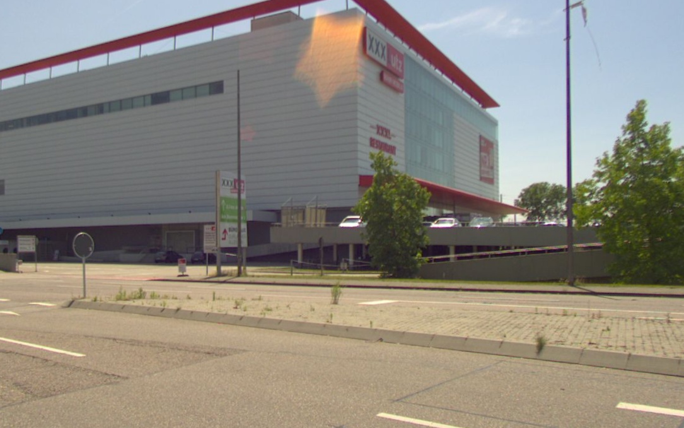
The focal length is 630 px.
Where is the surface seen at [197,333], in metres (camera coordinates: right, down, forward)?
(-2.79, 2.25, 11.83)

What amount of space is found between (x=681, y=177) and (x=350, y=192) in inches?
1670

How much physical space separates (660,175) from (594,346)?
70.1 ft

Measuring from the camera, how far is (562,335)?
10.4 meters

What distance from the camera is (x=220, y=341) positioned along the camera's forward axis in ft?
35.3

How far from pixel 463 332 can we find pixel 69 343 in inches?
269

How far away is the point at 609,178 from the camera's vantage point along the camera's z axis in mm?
28687

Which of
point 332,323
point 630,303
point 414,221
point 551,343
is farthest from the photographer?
point 414,221

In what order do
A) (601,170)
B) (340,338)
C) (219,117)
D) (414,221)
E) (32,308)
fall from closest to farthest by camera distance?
(340,338) → (32,308) → (601,170) → (414,221) → (219,117)

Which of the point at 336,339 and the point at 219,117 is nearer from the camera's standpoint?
the point at 336,339

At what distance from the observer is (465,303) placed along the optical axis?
22318 millimetres

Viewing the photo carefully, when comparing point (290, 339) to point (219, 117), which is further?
point (219, 117)

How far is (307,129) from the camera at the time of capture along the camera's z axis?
239 feet

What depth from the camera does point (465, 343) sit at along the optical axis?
31.3ft

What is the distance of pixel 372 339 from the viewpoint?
10.1 meters

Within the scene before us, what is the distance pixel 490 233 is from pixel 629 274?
53.1ft

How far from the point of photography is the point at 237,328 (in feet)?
39.0

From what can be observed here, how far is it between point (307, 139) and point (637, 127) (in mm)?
46449

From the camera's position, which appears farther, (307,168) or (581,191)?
(307,168)

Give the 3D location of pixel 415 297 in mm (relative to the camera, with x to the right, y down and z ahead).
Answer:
(2833, 3262, 26280)

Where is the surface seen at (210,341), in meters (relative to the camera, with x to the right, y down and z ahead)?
(-2.33, 2.18, 10.84)

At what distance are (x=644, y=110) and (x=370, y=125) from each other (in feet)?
149

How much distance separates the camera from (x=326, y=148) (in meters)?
71.7
